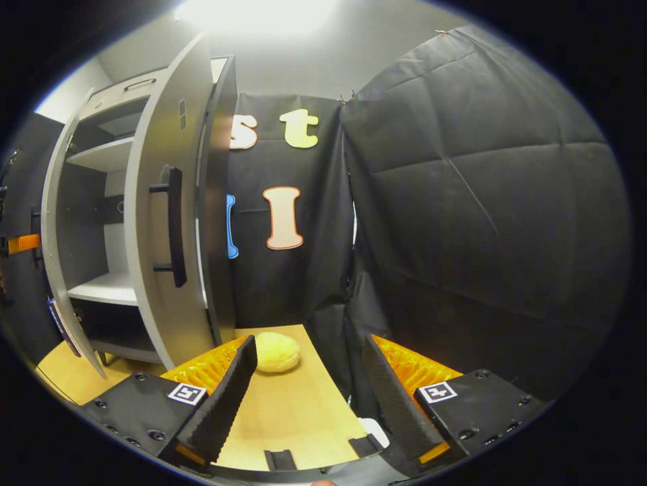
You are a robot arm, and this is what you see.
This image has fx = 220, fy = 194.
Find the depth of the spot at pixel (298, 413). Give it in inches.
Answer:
13.8
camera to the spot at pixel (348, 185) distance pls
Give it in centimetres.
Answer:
80.6
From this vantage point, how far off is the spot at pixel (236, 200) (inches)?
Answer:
28.2
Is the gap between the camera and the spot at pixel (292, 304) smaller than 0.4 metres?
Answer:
no
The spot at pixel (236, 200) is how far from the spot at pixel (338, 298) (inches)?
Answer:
22.2
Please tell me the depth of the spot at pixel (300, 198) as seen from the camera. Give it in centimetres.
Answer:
80.0
